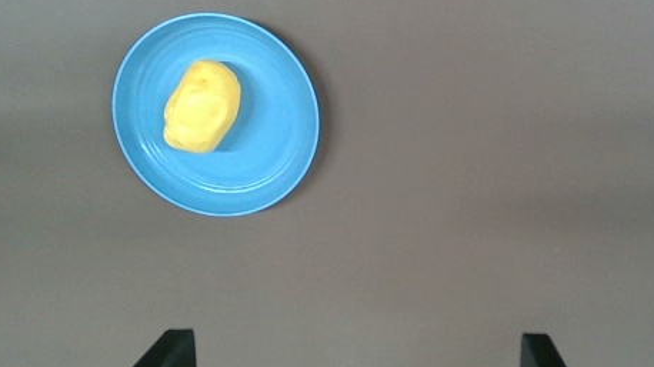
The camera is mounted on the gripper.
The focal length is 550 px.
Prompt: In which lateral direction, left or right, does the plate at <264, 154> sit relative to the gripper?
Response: Left.

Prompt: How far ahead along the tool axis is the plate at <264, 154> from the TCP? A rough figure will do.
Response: 0.39m.

